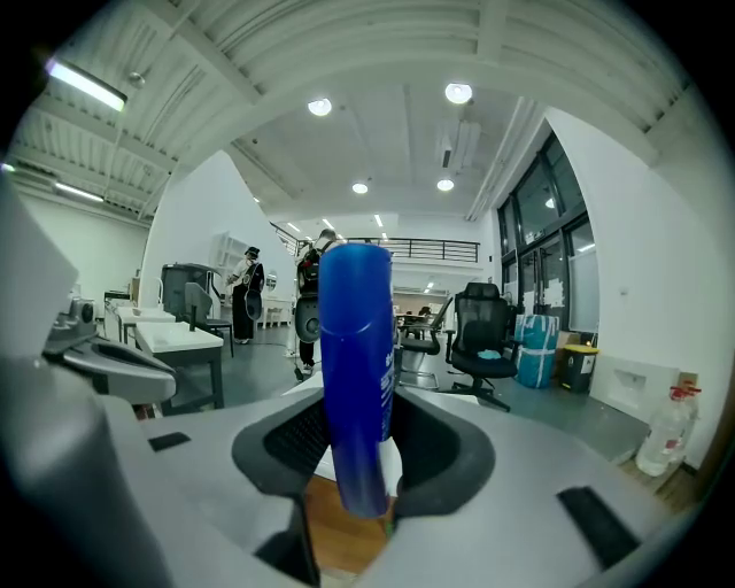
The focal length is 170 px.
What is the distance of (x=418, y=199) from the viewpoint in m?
5.75

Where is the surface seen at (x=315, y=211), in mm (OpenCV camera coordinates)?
(-2211, -3735, 6794)

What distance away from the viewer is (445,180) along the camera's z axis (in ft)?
13.87

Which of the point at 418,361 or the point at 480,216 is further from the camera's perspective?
the point at 480,216

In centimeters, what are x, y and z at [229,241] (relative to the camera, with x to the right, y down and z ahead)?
(-257.4, -107.2, 264.9)

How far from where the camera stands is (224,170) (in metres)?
2.31

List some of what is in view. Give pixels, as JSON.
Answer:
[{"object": "blue bottle", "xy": [356, 343]}]

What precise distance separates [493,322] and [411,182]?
578.8 cm

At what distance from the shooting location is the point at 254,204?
330.2cm

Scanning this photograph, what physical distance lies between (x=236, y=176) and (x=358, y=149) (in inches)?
138.28

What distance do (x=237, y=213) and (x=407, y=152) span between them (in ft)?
15.55

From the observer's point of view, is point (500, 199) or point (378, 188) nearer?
point (500, 199)

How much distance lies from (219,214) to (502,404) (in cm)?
467.7

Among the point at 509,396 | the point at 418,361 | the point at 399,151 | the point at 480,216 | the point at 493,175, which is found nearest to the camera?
the point at 509,396

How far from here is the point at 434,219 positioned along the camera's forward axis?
599.3cm

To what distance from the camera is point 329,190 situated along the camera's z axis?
6090mm

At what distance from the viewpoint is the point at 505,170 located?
10.067 feet

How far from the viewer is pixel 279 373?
1589mm
